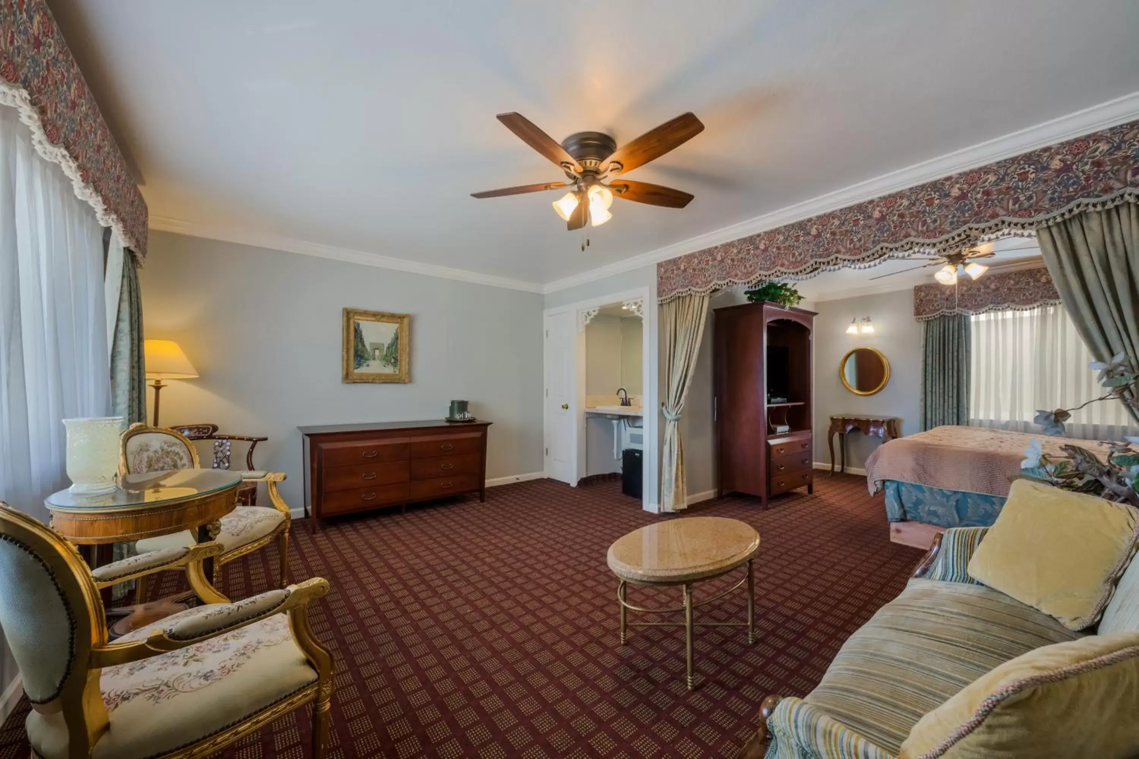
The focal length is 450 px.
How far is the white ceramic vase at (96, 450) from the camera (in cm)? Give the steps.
Edges: (92, 417), (92, 494)
Physical span ≈ 29.7 cm
Span in pixels = 494 − 417 = 77 px
Distance = focal length × physical span ÷ span in pixels = 450 × 29.7 ÷ 77 = 173.6 cm
